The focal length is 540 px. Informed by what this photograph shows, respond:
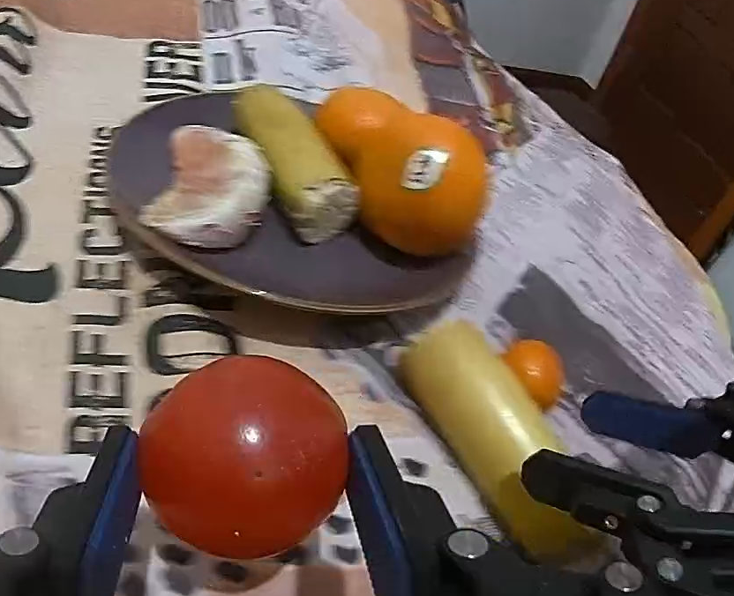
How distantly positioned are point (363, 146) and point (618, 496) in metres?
0.208

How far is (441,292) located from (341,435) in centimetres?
13.0

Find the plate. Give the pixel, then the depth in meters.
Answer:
[333, 271], 0.246 meters

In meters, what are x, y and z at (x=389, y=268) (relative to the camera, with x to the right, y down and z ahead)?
(0.011, -0.014, 0.259)

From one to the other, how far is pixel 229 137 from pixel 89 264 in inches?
4.01

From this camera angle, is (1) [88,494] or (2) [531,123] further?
(2) [531,123]

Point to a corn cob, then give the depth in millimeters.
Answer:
(297,166), 249 millimeters

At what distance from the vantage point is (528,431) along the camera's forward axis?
0.192 m

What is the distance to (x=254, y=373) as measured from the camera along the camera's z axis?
0.113 m

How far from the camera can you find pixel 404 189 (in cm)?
23.5

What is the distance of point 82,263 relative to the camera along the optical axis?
20.9 cm

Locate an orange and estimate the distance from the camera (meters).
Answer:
(409, 178), 0.233 meters

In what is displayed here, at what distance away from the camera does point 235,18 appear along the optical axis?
399 millimetres

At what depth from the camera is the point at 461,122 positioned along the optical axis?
0.387 m

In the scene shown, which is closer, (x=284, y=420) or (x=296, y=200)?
(x=284, y=420)

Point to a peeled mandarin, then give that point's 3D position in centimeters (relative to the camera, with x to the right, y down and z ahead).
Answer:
[209, 187], at (-6.8, -4.9, 22.7)

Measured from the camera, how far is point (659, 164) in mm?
1870

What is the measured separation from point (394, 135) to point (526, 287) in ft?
0.371

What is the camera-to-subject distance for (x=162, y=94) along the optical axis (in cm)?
31.8

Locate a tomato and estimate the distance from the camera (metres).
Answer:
(243, 455), 0.101 metres

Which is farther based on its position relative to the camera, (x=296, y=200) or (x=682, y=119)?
(x=682, y=119)

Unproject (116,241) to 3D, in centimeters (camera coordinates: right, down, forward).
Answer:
(-11.0, -2.6, 22.3)
